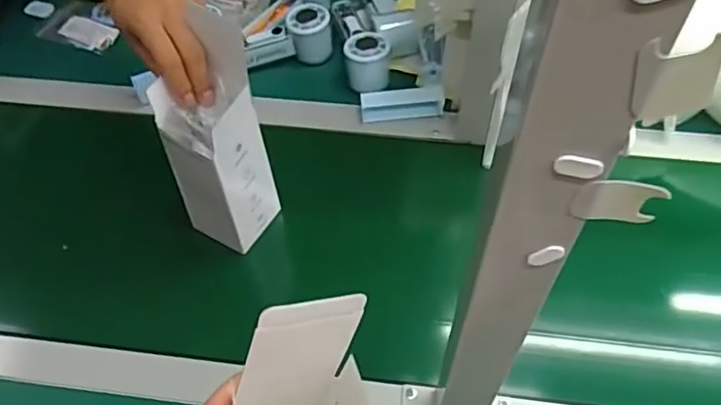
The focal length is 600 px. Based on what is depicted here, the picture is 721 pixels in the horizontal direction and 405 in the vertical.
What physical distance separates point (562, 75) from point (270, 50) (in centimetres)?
64.1

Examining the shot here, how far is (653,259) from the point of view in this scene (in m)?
1.103

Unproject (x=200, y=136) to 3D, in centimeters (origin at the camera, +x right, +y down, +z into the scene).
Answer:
(-14.8, -6.1, 55.6)

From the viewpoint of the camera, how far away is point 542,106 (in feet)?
0.666

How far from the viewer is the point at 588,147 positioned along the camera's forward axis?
8.59 inches

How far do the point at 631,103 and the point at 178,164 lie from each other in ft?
1.528

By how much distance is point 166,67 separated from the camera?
526 mm

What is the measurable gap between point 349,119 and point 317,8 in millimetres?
154

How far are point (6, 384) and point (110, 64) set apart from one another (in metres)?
0.516

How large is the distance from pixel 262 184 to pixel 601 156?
440mm

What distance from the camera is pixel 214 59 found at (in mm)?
534

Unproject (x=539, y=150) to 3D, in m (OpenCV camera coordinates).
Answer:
(0.066, -0.019, 0.222)

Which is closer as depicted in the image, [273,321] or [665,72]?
[665,72]

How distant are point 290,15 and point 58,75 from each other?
1.237 ft

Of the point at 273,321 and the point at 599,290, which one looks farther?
the point at 599,290

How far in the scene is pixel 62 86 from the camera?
0.902m

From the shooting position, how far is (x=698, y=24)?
0.677 meters

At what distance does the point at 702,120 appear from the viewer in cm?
72.8

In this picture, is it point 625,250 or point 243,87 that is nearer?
point 243,87

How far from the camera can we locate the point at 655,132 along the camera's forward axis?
2.372 ft

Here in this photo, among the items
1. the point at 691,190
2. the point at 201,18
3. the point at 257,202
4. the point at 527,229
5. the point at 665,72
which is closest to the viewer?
the point at 665,72

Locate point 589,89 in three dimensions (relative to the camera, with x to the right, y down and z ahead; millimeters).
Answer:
(74, -37, 196)

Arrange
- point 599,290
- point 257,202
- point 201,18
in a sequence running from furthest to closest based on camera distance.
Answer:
point 599,290
point 257,202
point 201,18
